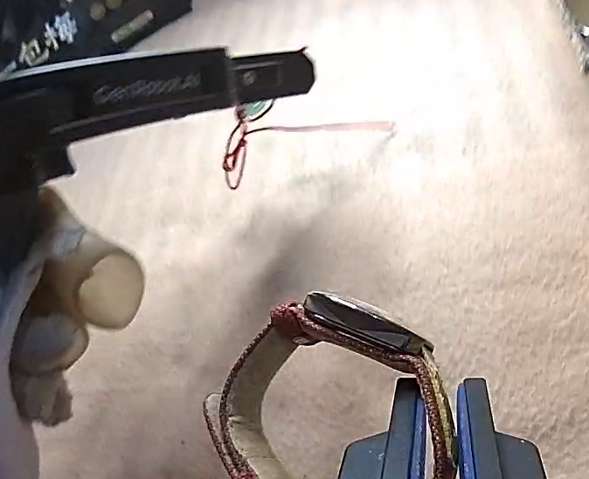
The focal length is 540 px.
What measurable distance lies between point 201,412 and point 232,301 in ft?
0.17

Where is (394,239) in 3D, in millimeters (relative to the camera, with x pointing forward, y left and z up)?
(213, -40, 0)

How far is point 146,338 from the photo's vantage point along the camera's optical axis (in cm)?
25.5

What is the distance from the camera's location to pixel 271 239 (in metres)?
0.25

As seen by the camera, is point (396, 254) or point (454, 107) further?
point (454, 107)

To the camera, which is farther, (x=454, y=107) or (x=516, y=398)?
(x=454, y=107)

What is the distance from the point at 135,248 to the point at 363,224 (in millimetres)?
142

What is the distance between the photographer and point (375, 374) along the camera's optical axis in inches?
7.31

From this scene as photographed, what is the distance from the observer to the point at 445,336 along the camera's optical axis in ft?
0.59

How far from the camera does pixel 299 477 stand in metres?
0.18

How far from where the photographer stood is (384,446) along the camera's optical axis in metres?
0.10

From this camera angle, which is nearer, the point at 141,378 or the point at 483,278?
the point at 483,278

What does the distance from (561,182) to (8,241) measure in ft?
0.64

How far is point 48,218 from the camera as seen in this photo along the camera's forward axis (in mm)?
154

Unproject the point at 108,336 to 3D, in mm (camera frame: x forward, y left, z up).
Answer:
(271, 100, -49)

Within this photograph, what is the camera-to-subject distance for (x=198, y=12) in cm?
45.7

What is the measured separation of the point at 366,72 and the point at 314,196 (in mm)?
85

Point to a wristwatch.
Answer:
(355, 330)
